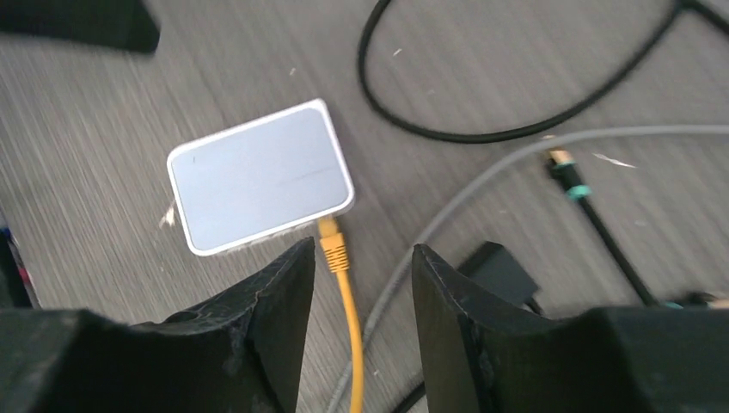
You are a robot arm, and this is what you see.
1. Which is closer to the camera if you compare pixel (242, 132) and pixel (144, 38)?
I'd say pixel (144, 38).
2. Checking: how far is pixel (107, 137) from my camera right now?
That's 25.4 centimeters.
3. Please report the distance between the lens and pixel (468, 183).
Around 24.0 centimeters.
4. Tell me how far into the scene pixel (132, 181) sits, measured from the camera.
It's about 24.9 centimeters away.
